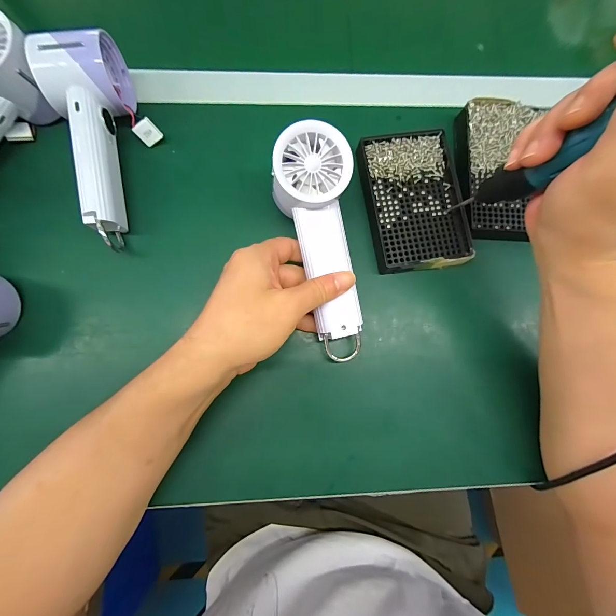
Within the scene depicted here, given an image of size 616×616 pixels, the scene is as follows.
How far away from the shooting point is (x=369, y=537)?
35.5 centimetres

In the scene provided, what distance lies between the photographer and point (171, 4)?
85.7 cm

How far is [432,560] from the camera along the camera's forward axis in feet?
1.150

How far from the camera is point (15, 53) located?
0.251m

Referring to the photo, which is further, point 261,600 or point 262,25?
point 262,25

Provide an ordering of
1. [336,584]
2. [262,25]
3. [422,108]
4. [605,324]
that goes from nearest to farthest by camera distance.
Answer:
[605,324], [336,584], [422,108], [262,25]

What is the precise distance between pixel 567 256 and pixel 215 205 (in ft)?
0.997

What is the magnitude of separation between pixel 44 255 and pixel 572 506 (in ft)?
1.690

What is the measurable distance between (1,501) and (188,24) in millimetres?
1221

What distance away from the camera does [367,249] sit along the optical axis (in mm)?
315

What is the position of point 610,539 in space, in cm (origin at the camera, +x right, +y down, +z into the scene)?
(22.6, 17.3, 22.5)

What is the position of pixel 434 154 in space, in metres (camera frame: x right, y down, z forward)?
(0.129, -0.157, 0.307)

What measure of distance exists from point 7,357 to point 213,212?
0.777 ft

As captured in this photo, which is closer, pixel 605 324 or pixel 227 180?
pixel 605 324

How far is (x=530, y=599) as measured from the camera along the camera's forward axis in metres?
0.664

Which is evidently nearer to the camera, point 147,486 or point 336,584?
point 147,486

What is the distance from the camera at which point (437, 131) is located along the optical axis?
30.8 cm

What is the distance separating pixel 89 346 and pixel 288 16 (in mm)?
1238

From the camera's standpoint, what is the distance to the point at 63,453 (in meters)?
0.198

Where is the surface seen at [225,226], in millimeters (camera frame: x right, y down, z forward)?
(-89, -88, 322)

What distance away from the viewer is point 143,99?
0.320 m

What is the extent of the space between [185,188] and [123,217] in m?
0.067

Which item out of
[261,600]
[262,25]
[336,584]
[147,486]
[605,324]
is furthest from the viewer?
[262,25]
